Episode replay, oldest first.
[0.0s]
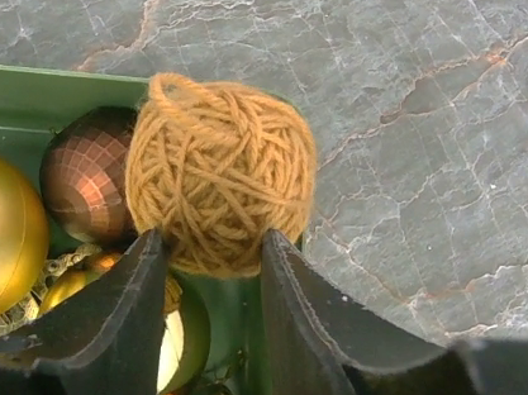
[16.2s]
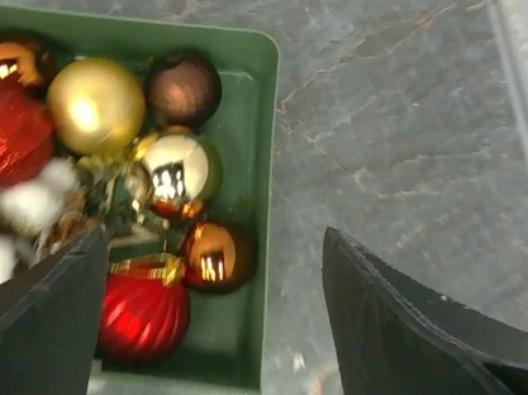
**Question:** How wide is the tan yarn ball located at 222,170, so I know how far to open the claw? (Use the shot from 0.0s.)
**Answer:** Something like 52 mm.

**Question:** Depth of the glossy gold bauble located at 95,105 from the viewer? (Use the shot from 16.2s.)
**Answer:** Looks like 307 mm.

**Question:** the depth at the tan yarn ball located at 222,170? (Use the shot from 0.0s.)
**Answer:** Depth: 138 mm.

